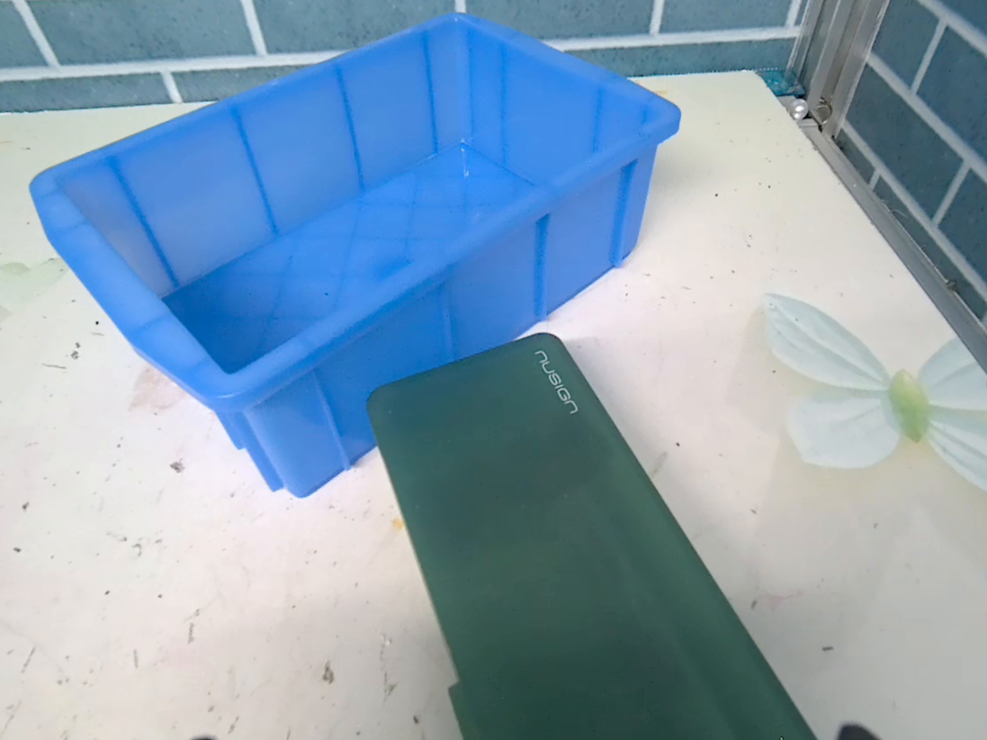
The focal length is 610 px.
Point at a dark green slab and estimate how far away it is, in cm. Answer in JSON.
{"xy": [637, 733], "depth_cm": 14.4}
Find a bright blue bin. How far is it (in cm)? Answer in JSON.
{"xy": [349, 226], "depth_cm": 29.0}
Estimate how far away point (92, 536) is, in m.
0.20
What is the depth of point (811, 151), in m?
0.34
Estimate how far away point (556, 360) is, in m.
0.21
